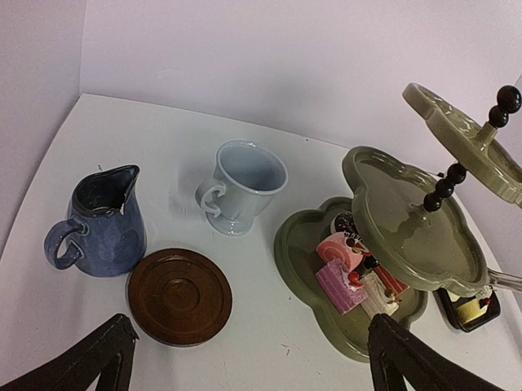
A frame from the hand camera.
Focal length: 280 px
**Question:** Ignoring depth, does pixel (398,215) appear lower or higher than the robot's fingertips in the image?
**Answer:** higher

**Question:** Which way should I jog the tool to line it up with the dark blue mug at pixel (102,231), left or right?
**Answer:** left

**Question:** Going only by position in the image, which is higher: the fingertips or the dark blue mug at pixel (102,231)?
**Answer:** the dark blue mug at pixel (102,231)

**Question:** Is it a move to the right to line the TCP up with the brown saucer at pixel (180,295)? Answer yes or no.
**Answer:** no

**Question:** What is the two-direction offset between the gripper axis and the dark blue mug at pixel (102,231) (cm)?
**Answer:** left by 13.4 cm, down by 3.9 cm

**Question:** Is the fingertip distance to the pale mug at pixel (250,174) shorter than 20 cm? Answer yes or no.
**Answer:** no

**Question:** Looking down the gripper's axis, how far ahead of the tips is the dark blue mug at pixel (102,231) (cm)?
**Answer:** 12.1 cm

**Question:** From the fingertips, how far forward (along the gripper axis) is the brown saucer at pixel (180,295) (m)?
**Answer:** 0.135 m

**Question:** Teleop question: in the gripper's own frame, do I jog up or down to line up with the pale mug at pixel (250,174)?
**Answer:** down

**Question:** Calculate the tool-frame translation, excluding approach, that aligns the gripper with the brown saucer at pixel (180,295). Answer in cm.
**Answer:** left by 7.6 cm, down by 12.5 cm

